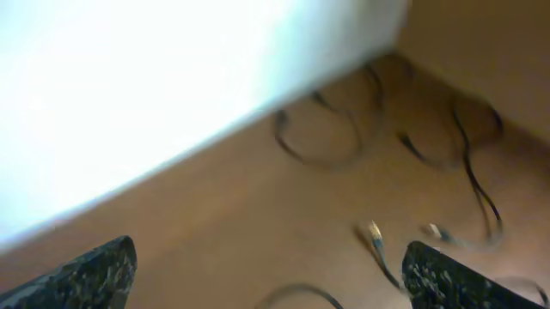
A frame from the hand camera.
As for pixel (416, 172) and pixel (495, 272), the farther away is pixel (416, 172).
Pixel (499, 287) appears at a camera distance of 6.5 cm.
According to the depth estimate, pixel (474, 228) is 47.2 cm from the camera.
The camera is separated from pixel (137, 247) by 42.6 cm.
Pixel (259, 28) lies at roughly 47.2 cm from the camera.
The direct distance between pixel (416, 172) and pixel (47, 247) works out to 63.5 cm.
